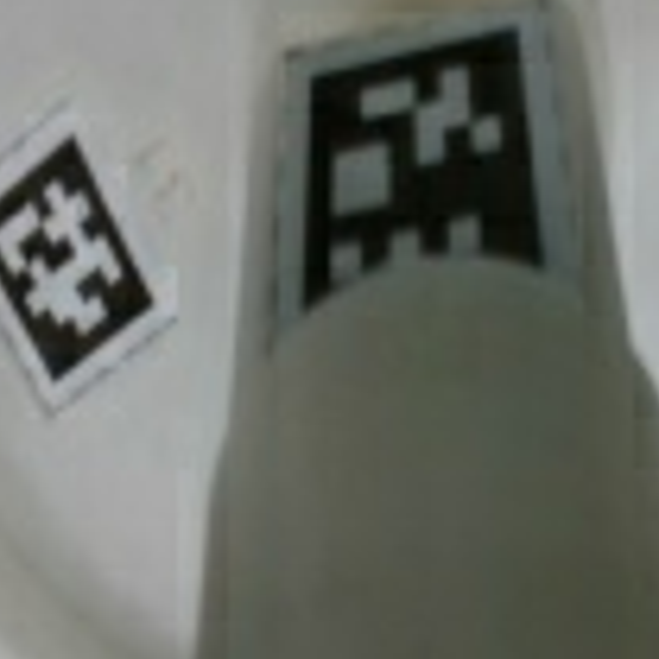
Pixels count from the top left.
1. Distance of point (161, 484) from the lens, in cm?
17.0 cm
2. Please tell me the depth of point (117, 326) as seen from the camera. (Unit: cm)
15.9 cm
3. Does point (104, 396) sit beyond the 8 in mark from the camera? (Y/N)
N
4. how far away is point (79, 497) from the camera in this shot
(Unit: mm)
172 mm
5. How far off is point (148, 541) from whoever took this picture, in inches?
6.9 in
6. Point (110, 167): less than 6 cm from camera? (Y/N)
N
